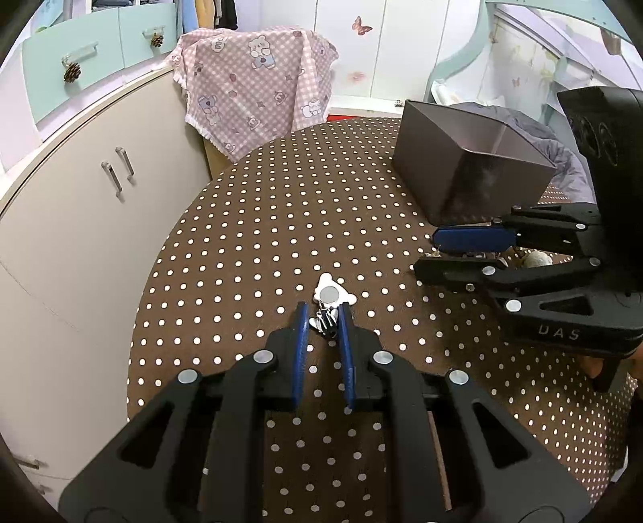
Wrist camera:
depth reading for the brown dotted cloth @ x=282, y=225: 0.17 m
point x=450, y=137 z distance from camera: 0.14 m
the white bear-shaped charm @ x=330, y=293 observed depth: 0.13 m
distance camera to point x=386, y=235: 0.17 m
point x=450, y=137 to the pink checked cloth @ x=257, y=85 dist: 0.83 m
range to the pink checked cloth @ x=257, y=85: 0.71 m
